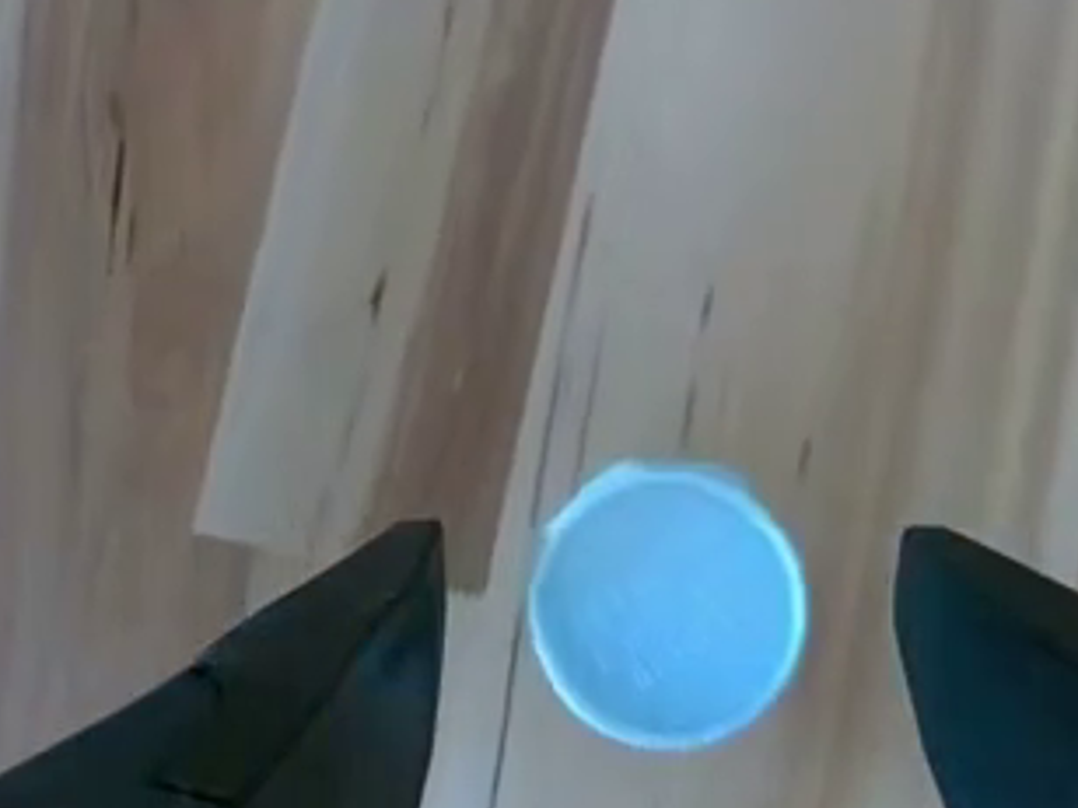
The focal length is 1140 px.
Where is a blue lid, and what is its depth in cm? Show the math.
Location: (666, 603)
Edge pixels: (666, 463), (666, 750)
Apparent size = 750 − 463 = 287 px
Physical size ≈ 2.7 cm
Distance from the camera = focal length × physical size ÷ apparent size = 1140 × 2.7 ÷ 287 = 10.7 cm
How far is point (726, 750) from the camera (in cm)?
17.2
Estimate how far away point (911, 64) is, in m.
0.178
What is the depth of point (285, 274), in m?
0.173
